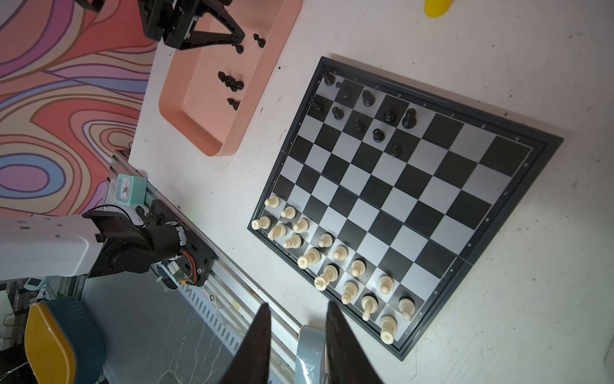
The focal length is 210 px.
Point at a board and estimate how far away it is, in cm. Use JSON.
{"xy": [414, 208], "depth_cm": 23.0}
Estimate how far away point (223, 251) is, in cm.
38.4
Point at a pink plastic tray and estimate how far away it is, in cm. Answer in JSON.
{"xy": [195, 107], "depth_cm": 41.1}
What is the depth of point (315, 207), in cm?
28.1
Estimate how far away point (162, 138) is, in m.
0.460
